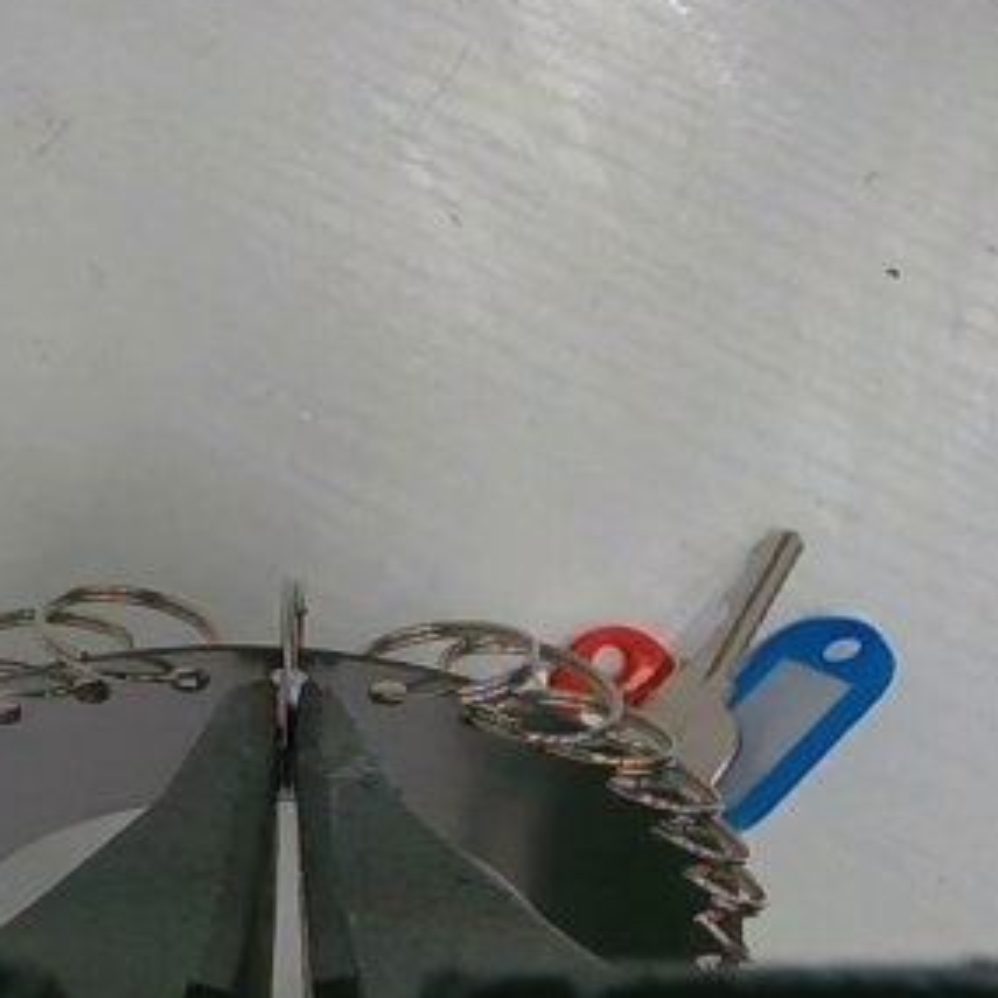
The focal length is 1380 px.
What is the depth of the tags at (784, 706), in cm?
24.1
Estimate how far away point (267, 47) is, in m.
0.221
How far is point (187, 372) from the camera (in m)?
0.228
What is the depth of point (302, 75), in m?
0.222
